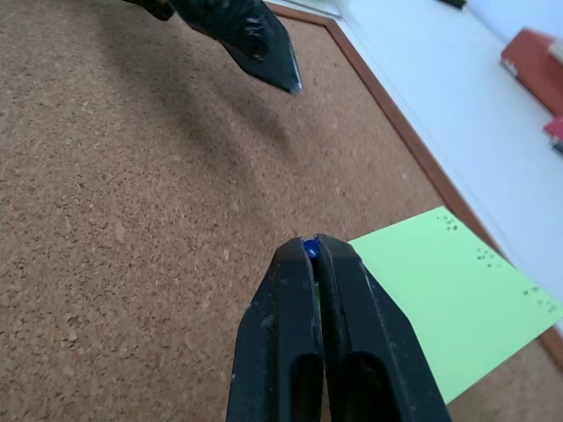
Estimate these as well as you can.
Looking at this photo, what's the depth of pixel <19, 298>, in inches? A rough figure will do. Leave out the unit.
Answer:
4
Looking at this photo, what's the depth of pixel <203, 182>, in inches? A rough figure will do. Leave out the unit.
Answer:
6
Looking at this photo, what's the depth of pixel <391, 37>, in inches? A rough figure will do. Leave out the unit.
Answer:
16
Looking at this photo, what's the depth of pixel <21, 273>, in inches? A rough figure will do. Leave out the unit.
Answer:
4
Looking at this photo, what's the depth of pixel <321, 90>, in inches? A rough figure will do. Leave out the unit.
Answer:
10
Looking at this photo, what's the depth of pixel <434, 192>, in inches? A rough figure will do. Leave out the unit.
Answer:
9
